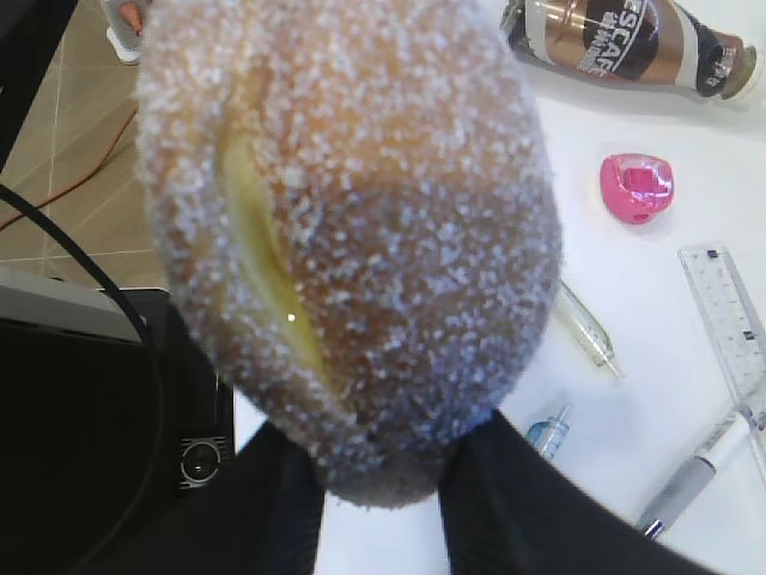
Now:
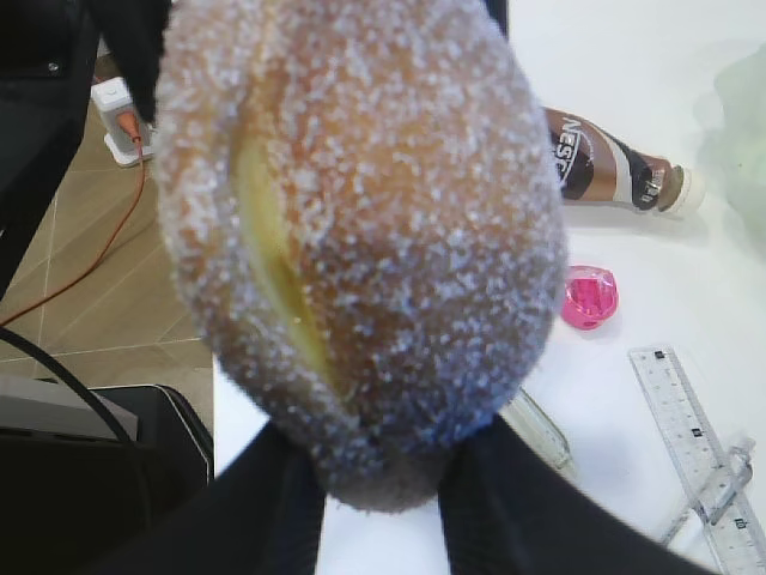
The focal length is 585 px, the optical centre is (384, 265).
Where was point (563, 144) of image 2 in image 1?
[627, 11]
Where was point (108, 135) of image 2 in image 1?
[110, 29]
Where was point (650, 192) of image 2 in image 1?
[718, 74]
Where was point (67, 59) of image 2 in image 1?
out of view
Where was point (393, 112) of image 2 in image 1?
moved
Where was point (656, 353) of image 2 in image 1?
[709, 253]
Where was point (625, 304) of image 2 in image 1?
[679, 199]
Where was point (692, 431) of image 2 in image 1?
[744, 334]
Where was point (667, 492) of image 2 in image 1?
[712, 396]
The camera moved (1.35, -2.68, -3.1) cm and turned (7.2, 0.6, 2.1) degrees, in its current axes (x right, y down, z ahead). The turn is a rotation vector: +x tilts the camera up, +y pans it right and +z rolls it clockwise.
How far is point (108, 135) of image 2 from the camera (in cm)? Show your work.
Match in image 1: (110, 29)
Lens distortion: small
With the camera's turn undone = (110, 29) rotated by (-7.2, -0.6, -2.1) degrees = (107, 120)
Parallax in y = 120 - 135 = -15 px
Pixels from centre = 120 - 265 = -145 px
Depth = (focal length × move down - pixels from centre × move ahead) / parallax = (585 × (-2.68) - (-145) × (-3.1)) / (-15) = (-1567.8 - 449.5) / (-15) = -2017.3 / (-15) = 134.5 cm
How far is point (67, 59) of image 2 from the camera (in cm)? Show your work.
Match in image 1: out of view, so can't triangulate
Depth ≈ 42.0 cm
